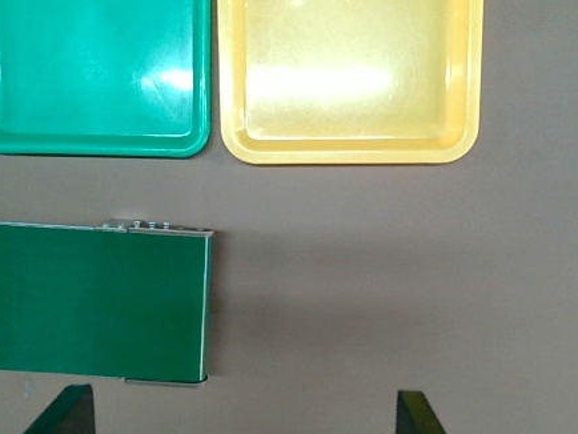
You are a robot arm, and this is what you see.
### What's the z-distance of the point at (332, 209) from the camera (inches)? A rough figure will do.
22 in

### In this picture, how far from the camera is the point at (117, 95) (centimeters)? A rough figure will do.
55 cm

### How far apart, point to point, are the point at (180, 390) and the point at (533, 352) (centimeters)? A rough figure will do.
41 cm

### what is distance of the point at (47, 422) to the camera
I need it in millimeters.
125 mm

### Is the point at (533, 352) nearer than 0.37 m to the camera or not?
no

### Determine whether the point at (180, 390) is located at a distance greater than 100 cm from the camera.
no

